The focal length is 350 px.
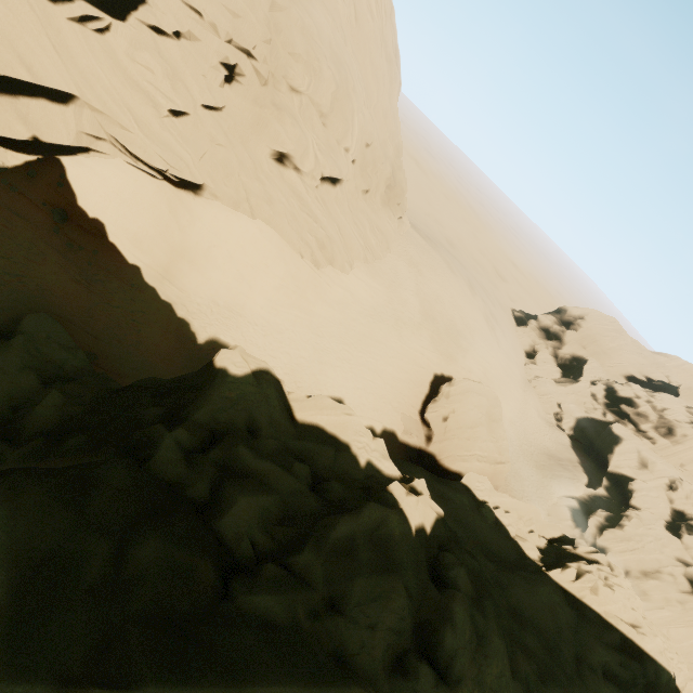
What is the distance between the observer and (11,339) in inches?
447

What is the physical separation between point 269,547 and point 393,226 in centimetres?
3698

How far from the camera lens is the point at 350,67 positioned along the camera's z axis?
976 inches

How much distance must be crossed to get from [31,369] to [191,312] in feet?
34.5

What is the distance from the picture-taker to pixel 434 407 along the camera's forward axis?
100ft

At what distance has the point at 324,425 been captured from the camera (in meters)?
9.72

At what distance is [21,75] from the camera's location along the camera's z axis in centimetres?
1348

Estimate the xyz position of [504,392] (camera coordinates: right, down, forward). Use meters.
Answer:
(21.03, 6.14, 46.25)

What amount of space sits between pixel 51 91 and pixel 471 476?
26.8 meters

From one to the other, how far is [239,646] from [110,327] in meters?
16.9

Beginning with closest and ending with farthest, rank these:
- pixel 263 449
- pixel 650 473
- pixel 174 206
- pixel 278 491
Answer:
pixel 278 491 → pixel 263 449 → pixel 174 206 → pixel 650 473

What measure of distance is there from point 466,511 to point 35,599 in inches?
661

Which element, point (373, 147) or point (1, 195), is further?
point (373, 147)

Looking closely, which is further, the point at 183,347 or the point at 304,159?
the point at 304,159

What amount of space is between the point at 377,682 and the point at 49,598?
4.99 metres

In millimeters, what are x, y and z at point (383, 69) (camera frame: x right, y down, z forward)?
(3202, -23716, 29703)

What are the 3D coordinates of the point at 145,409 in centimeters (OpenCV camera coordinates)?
(-472, 149, 815)

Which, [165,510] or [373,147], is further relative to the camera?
[373,147]

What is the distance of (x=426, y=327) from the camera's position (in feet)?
121

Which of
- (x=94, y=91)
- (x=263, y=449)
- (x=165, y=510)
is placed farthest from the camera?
(x=94, y=91)

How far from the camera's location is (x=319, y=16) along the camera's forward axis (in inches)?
866

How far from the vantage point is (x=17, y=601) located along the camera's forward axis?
3150mm

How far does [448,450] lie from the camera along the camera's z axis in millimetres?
28094
